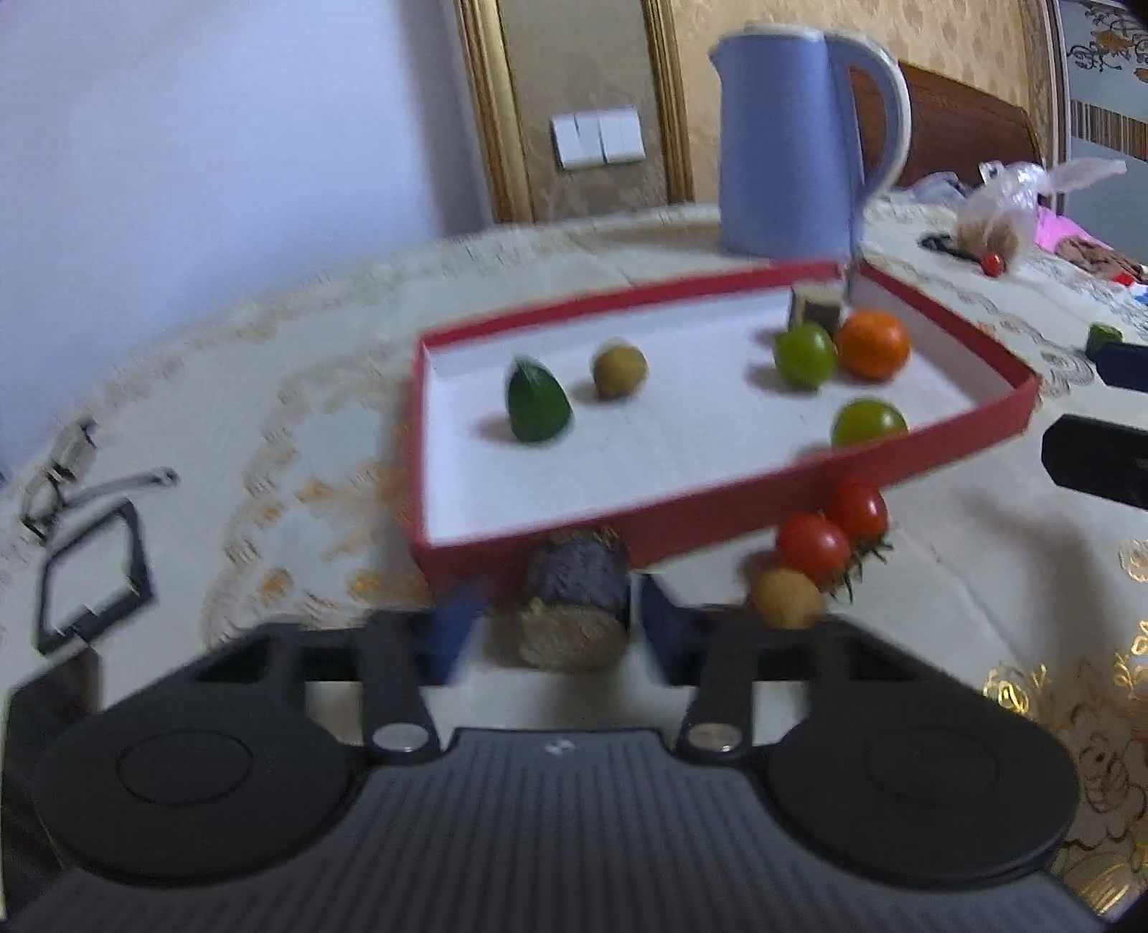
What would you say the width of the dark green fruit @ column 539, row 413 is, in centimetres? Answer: 2.8 cm
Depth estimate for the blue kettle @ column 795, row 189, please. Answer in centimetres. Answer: 40.5 cm
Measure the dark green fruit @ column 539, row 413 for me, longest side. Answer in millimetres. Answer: 40 mm
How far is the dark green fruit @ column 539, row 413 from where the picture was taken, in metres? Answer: 0.249 m
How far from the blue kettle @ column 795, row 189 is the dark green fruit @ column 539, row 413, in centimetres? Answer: 34.7 cm
